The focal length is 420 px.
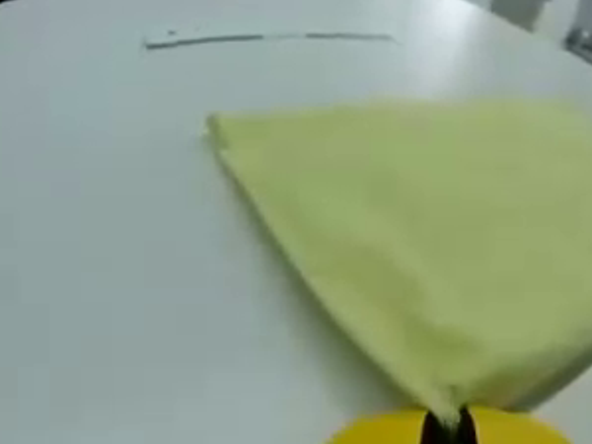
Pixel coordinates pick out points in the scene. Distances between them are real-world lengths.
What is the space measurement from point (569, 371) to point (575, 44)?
3.453m

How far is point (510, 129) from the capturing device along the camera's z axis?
0.289 m

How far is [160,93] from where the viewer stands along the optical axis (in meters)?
0.299

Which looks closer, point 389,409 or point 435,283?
point 389,409

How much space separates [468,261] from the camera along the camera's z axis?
0.170 metres

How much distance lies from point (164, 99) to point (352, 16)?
1.162ft

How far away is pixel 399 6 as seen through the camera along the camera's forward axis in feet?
2.116

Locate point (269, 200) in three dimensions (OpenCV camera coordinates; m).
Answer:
(-0.013, -0.010, 0.201)

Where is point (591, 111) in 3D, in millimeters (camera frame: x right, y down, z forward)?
(323, -133, 376)

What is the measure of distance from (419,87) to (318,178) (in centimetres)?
18.8

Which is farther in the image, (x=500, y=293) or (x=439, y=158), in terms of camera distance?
(x=439, y=158)

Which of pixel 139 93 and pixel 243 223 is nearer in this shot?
pixel 243 223

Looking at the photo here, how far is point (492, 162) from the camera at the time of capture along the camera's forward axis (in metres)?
0.241

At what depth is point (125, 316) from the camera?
0.495 ft

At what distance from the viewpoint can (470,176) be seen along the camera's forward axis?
0.225m

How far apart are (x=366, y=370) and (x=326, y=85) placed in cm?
24.7

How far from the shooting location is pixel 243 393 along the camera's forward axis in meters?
0.130

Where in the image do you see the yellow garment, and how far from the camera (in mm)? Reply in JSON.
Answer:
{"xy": [458, 241], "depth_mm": 180}
